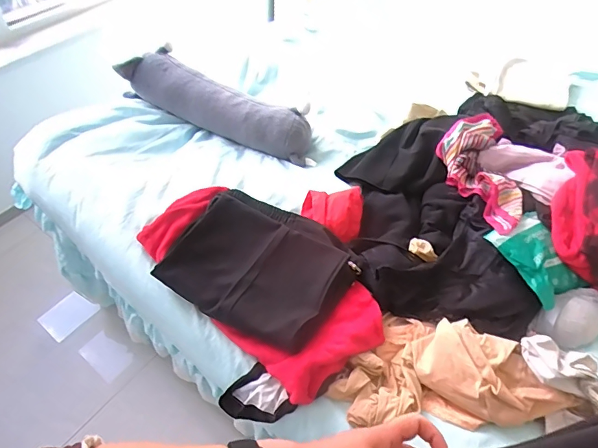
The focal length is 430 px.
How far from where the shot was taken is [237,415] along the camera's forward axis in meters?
0.795

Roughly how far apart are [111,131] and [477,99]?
1041 millimetres

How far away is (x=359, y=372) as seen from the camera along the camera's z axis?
2.528 feet

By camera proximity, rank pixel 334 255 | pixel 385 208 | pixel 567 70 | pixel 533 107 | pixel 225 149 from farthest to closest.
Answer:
pixel 567 70
pixel 533 107
pixel 225 149
pixel 385 208
pixel 334 255

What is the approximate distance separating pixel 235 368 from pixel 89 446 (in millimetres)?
529

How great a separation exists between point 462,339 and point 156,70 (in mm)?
1084

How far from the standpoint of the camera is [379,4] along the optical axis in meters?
1.752

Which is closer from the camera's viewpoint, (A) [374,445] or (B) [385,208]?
(A) [374,445]

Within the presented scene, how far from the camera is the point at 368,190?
3.499 feet

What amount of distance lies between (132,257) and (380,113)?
821 mm

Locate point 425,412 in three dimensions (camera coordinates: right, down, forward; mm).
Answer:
(220, 328, 751)

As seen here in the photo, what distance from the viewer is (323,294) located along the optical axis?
84.1 centimetres

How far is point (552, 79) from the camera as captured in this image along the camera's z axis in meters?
1.388

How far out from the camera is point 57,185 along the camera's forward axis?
104.5 centimetres

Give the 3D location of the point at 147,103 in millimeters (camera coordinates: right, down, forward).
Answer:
(-435, -346, 1239)

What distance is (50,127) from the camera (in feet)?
3.507

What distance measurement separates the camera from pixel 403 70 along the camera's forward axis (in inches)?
57.83

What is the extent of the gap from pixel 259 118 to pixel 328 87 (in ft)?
1.216

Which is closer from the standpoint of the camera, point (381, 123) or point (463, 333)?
point (463, 333)

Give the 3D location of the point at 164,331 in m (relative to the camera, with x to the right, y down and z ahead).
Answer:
(-0.306, 0.245, 0.980)

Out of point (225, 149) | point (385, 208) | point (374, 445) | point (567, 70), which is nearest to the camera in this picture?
point (374, 445)

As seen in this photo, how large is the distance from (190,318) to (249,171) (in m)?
0.428

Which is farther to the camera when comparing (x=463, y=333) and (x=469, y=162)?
(x=469, y=162)
